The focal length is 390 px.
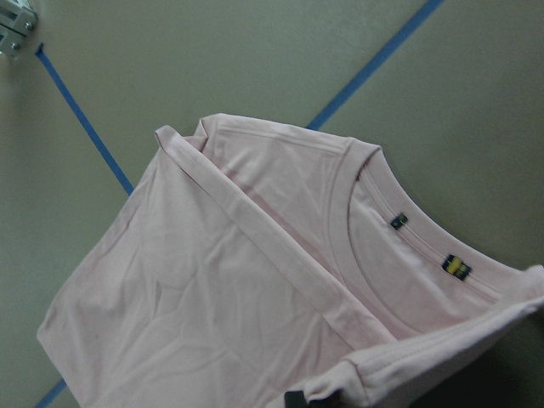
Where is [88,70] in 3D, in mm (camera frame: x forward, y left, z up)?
(458, 215, 155)

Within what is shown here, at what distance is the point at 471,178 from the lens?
0.926ft

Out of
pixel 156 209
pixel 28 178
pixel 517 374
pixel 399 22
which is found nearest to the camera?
pixel 517 374

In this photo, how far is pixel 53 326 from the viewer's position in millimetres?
438

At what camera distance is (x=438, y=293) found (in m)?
0.283

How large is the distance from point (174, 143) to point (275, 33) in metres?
0.143

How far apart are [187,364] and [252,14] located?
0.332 m

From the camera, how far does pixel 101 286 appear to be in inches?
16.37

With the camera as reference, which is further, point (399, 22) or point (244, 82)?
point (244, 82)

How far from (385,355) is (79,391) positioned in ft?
1.188

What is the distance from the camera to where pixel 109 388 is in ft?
1.303

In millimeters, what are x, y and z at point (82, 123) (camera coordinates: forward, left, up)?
(452, 219, 91)

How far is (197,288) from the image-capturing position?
0.367 metres

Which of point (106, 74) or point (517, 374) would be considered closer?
point (517, 374)

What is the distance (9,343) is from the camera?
18.35 inches

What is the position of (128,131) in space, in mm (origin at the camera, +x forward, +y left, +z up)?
(422, 155, 77)

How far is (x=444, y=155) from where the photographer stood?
0.291m

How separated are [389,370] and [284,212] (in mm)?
173

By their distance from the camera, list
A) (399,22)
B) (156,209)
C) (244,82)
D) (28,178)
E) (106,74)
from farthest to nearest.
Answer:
1. (28,178)
2. (106,74)
3. (156,209)
4. (244,82)
5. (399,22)

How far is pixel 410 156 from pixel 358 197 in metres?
0.050

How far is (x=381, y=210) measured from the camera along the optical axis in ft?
1.002

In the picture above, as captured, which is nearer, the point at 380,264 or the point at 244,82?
the point at 380,264

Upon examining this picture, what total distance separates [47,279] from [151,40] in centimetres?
29.4
